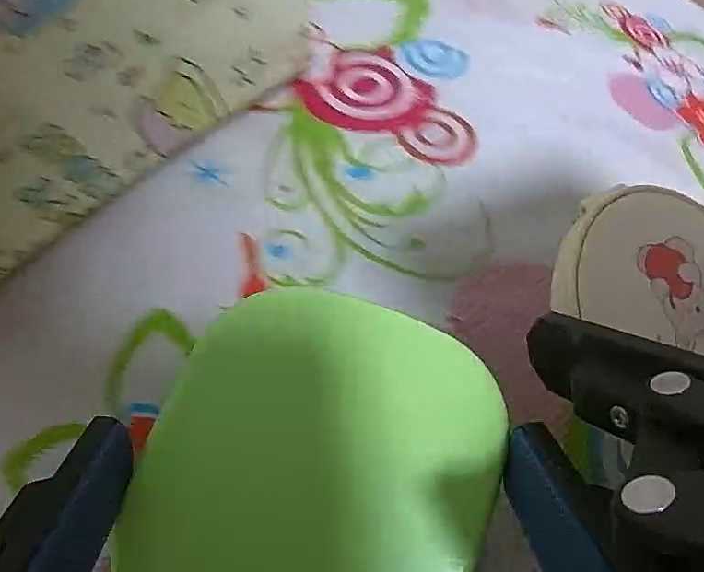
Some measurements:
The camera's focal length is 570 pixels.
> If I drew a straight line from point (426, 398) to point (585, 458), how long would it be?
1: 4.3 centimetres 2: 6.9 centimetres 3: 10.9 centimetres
2
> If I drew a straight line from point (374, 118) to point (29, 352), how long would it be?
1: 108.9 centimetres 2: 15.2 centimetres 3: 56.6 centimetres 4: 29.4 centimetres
2
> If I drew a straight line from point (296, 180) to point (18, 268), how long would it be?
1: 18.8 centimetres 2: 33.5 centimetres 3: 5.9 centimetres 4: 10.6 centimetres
4
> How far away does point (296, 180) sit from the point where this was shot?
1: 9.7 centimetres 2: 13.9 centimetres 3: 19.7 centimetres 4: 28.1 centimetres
3
